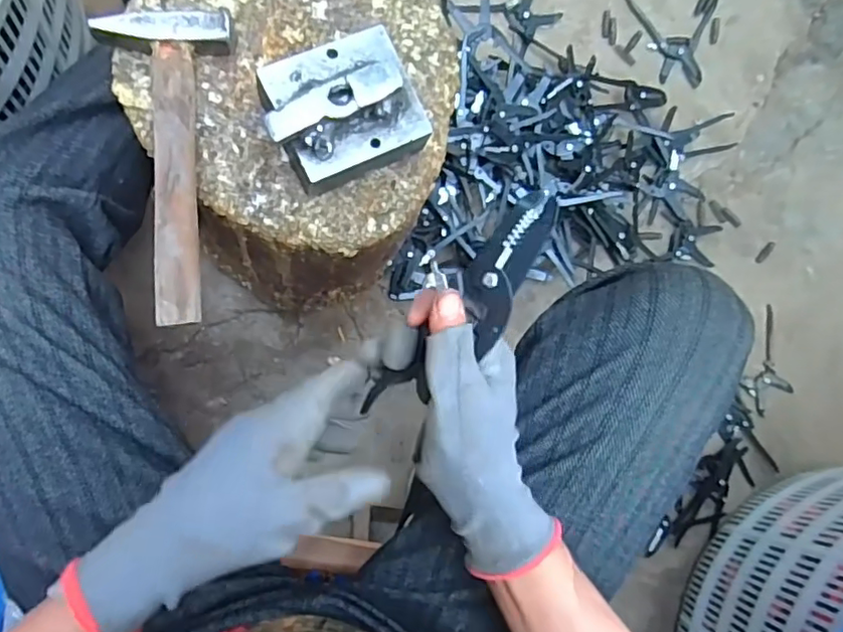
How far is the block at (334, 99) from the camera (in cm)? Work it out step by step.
Edges: (269, 135), (407, 77)
Real size ≈ 10.1 cm
Apparent size = sqrt((407 - 269)^2 + (135 - 77)^2) = 150 px
Focal length ≈ 580 px
Depth = focal length * real size / apparent size = 580 * 10.1 / 150 = 39.1 cm
